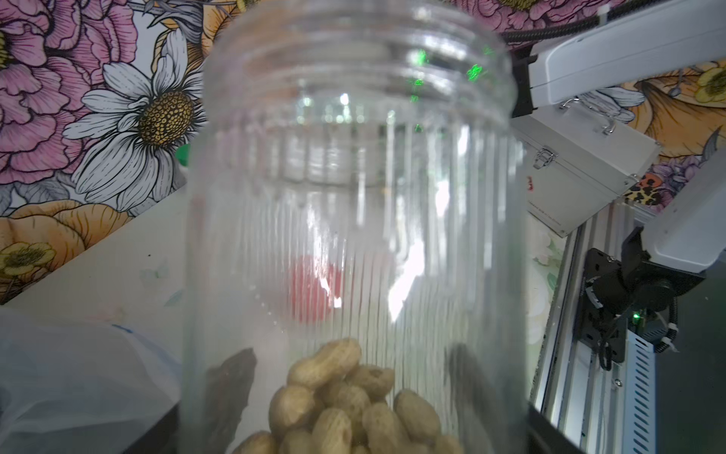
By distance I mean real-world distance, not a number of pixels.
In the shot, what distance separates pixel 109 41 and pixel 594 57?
0.60 meters

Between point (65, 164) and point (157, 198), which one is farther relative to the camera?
point (157, 198)

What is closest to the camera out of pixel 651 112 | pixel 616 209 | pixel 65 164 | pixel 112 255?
pixel 65 164

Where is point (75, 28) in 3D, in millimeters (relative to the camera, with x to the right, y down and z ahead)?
(-353, -226, 320)

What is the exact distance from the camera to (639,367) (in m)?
0.40

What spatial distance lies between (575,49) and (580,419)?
1.462ft

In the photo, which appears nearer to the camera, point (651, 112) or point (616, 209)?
point (651, 112)

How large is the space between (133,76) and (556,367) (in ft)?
2.55

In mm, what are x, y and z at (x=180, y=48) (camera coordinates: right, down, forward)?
(-291, -266, 423)

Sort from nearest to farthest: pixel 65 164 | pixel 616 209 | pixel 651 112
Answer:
1. pixel 65 164
2. pixel 651 112
3. pixel 616 209

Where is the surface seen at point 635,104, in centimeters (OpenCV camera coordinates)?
(56.7, -21.7, 51.3)

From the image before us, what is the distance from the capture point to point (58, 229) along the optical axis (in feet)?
1.32

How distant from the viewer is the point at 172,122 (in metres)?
0.47

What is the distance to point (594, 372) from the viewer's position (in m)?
0.39

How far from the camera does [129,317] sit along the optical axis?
384 mm

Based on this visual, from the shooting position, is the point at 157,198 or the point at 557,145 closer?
the point at 557,145

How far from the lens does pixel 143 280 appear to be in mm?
418

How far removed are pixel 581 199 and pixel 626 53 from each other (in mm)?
302

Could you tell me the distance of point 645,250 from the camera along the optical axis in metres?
0.36

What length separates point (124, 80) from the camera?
383 mm

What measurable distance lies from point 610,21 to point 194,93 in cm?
59.7

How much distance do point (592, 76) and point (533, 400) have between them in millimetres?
397

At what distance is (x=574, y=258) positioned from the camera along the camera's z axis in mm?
503
